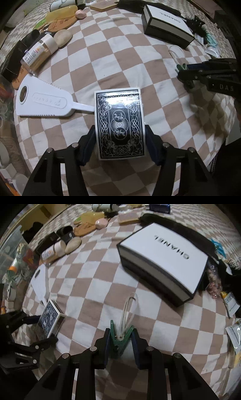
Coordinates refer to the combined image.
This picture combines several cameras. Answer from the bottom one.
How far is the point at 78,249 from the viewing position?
0.197m

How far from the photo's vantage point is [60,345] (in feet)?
0.479

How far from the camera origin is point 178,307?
0.124 metres

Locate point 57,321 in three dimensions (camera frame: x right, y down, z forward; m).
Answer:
(-0.121, 0.026, 0.143)

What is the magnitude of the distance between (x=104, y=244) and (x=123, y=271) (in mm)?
97

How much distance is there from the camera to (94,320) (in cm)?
14.3

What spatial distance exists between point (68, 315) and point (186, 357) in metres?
0.218

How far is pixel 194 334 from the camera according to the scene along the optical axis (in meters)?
0.110

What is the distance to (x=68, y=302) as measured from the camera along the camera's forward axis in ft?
0.527

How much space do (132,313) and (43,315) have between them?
194 millimetres

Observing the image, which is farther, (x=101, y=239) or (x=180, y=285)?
(x=101, y=239)

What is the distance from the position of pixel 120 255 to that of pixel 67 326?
6.05 inches

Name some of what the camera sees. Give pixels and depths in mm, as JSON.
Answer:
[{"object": "Chanel box", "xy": [162, 260], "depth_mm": 94}, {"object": "green clip", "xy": [127, 336], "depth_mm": 115}]

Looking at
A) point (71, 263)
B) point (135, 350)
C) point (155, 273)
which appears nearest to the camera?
point (135, 350)

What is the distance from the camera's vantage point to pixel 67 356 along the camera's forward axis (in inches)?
2.43

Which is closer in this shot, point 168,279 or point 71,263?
point 168,279

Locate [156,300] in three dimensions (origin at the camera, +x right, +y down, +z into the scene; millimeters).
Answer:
(53, -11, 132)

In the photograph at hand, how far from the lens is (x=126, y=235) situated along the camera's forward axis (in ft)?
0.565
